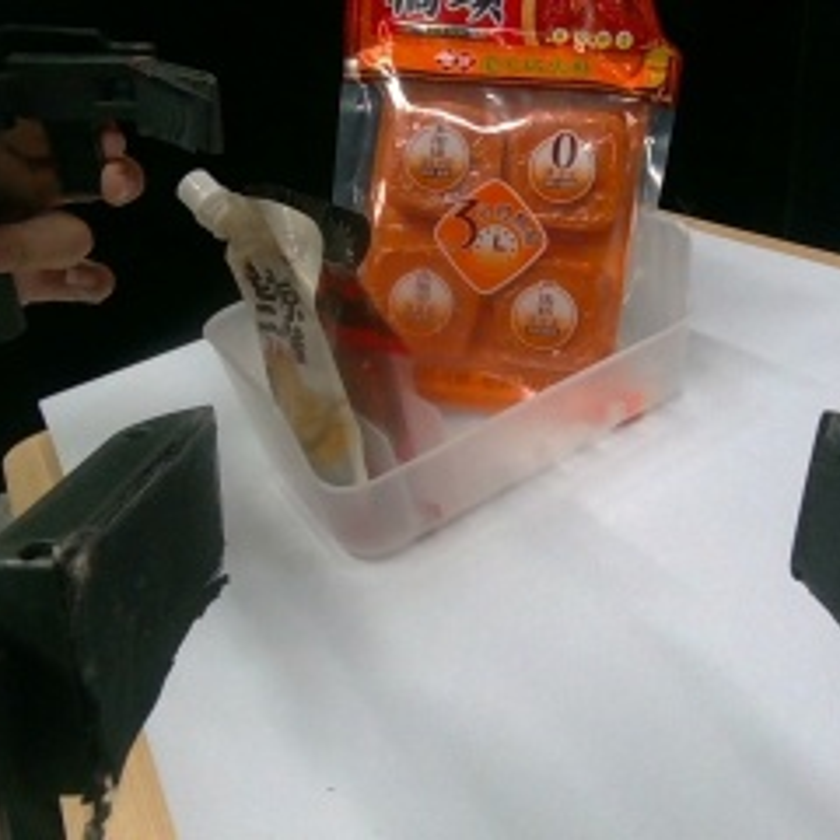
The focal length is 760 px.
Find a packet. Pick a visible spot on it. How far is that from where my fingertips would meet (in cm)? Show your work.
Where the fingertips would meet: at (492, 463), depth ≈ 11.2 cm
Packet: at (271, 236), depth ≈ 31.4 cm
Forward = object depth - fingertip depth = 31.4 - 11.2 = 20.2 cm
Right of the fingertips ≈ -7.5 cm
Down from the fingertips ≈ -8.2 cm
Distance = √(forward² + right² + down²) = √(20.2² + (-7.5)² + (-8.2)²) = 23.1 cm
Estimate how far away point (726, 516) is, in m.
0.342
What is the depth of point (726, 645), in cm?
28.6
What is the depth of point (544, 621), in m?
0.311
